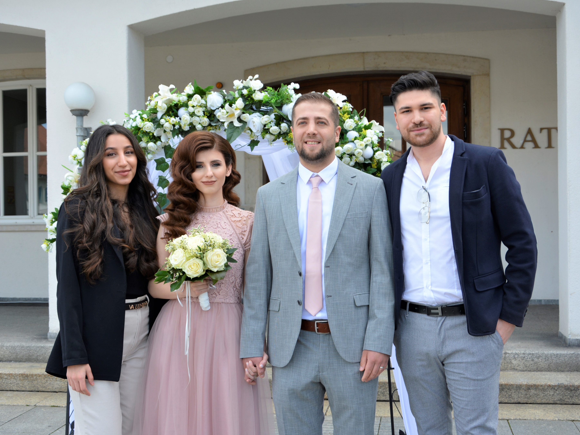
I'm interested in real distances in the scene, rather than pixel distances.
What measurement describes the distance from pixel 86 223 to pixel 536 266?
2111 millimetres

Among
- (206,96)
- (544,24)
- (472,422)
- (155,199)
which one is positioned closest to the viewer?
(472,422)

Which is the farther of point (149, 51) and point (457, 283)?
point (149, 51)

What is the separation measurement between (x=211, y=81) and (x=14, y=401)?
452 cm

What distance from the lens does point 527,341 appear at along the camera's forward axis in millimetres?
4748

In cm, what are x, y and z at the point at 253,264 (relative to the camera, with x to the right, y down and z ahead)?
(-18, 23, 243)

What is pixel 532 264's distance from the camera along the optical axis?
222cm

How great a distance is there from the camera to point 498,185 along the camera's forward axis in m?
2.25

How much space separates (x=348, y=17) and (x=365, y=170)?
3.35m

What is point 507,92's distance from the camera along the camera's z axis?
6.40 metres

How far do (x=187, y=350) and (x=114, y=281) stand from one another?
515 mm

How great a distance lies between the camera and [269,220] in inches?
95.8

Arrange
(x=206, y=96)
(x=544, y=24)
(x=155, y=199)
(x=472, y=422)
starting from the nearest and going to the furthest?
(x=472, y=422)
(x=155, y=199)
(x=206, y=96)
(x=544, y=24)

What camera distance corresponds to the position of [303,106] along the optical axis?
7.93 ft

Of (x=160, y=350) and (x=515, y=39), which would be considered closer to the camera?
(x=160, y=350)

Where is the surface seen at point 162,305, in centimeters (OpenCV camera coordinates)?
(-72, 50, 276)

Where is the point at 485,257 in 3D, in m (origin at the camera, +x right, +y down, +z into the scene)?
(0.90, 0.18, 2.26)

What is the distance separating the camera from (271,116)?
3385 mm

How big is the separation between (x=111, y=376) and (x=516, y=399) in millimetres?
3389

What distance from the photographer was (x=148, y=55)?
6.89m

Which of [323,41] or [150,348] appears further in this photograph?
[323,41]

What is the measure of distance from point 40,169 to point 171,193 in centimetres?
579

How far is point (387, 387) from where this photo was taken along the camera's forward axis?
4.24 m
